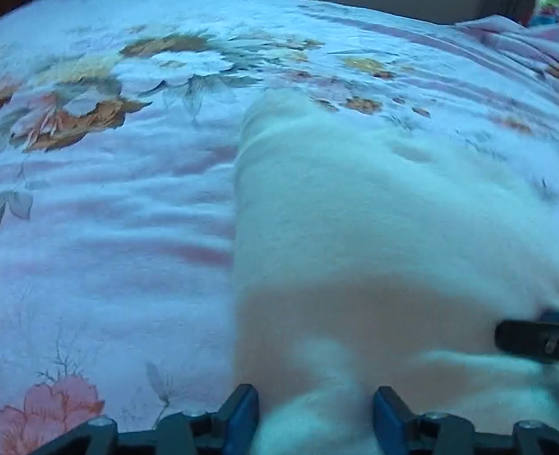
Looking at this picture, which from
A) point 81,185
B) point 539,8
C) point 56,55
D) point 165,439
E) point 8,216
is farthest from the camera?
point 539,8

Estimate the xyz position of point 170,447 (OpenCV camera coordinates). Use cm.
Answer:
(-2.4, 4.5, 8.0)

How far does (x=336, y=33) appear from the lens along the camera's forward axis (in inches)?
26.29

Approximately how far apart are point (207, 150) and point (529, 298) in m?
0.230

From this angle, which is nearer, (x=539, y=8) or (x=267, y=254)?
(x=267, y=254)

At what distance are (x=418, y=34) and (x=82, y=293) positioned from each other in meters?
0.741

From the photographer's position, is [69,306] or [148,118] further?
[148,118]

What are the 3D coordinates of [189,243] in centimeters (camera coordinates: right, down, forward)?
(-4.8, 0.8, 22.7)

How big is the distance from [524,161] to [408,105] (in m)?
0.134

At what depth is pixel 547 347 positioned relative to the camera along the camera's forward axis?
14.9 centimetres

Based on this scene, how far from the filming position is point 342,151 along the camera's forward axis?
8.64 inches

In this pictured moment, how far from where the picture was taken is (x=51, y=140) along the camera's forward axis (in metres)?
0.313

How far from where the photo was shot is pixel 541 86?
2.072ft

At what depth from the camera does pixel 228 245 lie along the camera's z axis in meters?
0.230

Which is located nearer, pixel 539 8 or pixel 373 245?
pixel 373 245

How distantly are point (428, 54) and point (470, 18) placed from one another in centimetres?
124.7

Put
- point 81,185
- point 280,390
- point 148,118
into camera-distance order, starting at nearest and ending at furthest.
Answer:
point 280,390, point 81,185, point 148,118

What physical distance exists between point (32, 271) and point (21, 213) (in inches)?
2.33

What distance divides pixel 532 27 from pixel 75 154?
0.989 metres

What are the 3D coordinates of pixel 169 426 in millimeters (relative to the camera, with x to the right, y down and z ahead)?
(-26, 45, 90)

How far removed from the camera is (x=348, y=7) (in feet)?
3.152

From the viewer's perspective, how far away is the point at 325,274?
163 millimetres

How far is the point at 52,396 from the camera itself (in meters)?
0.149
